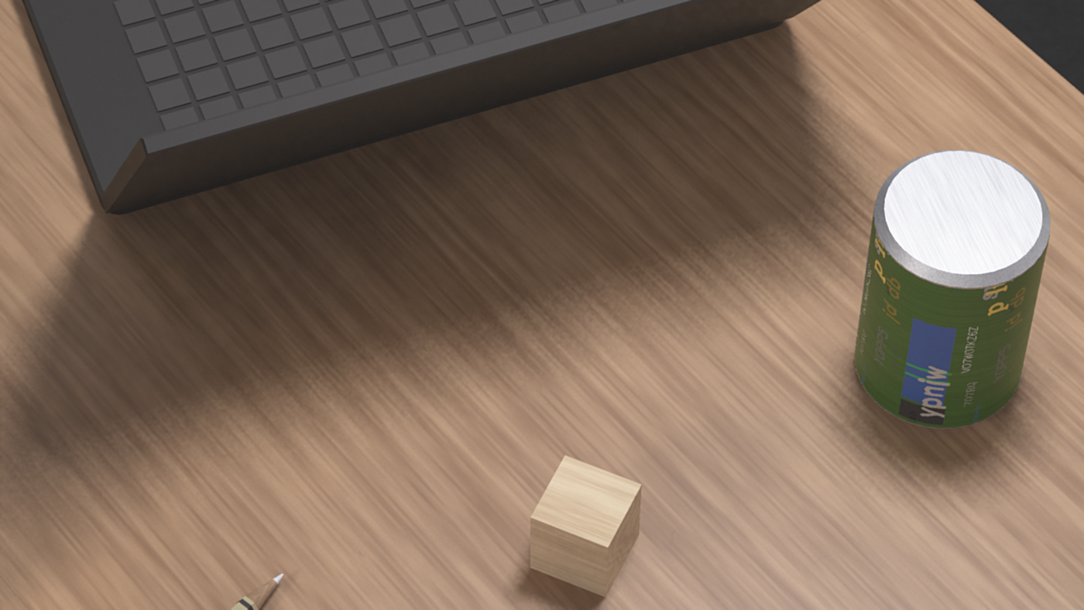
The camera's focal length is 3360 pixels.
[request] Determine the distance from the can seen at (950, 288) to the block seen at (584, 526). A rough figure will do.
[reply] 18cm
[request] In this picture, how far from the camera is the can seen at (950, 288)? A rough figure will do.
[reply] 139cm
[request] Let me know the depth of the spot at (307, 589). A rough figure will do.
[reply] 142cm
[request] At what distance from the camera does the block seen at (584, 526) appear? A rough figure will do.
[reply] 139cm
[request] Let me know the depth of the spot at (611, 477). A rough figure will do.
[reply] 141cm
[request] distance from the spot at (228, 390) to the spot at (307, 589)? A rough figure will do.
[reply] 11cm
[request] The spot at (558, 486) is how far from the camera? A rough figure will do.
[reply] 141cm
